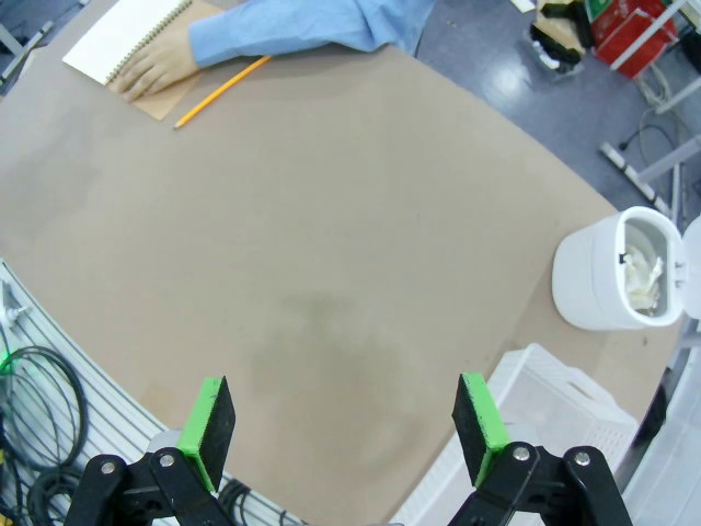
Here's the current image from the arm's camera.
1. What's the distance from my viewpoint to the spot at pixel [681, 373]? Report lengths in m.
It's roughly 1.311 m from the lens.
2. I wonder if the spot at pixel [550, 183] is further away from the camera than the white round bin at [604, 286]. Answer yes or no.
Yes
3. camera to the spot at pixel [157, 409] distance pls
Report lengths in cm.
I'd say 42.8 cm.
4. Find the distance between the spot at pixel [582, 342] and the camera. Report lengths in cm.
47.3 cm or so.
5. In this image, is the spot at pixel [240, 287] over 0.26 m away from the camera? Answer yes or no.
Yes
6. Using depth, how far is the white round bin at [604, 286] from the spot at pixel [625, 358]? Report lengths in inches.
About 7.9 in.
